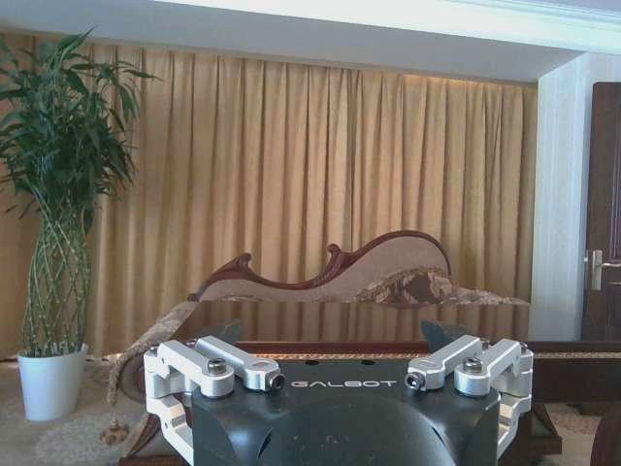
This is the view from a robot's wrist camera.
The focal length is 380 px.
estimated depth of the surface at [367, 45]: 97.7in
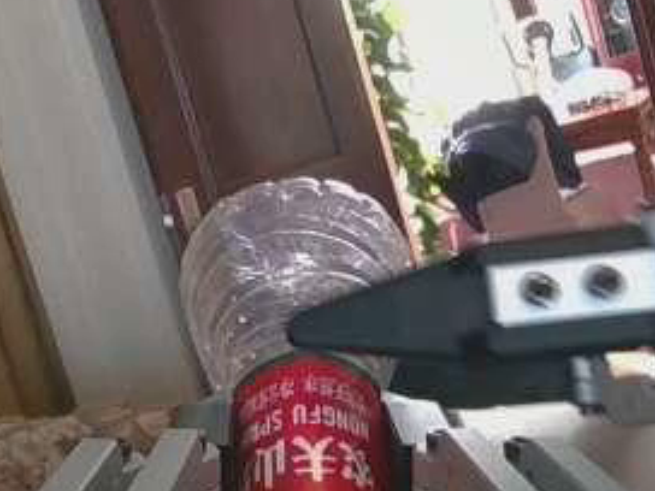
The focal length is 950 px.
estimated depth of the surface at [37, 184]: 91.6in
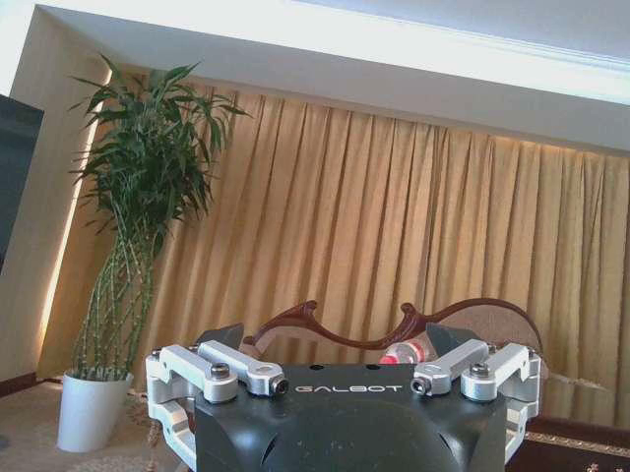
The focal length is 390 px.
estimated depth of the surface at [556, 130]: 102.6in
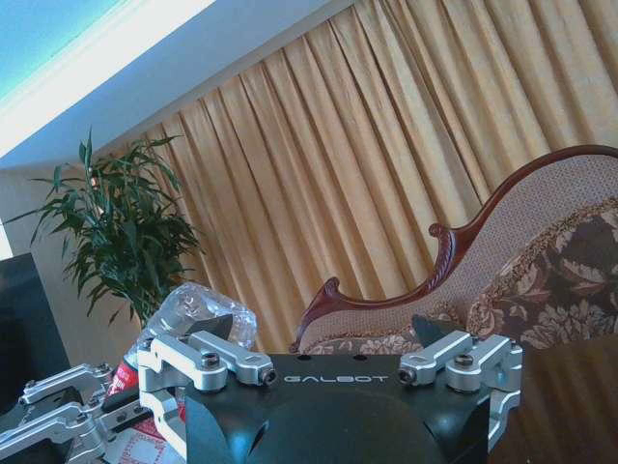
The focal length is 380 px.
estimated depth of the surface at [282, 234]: 100.0in
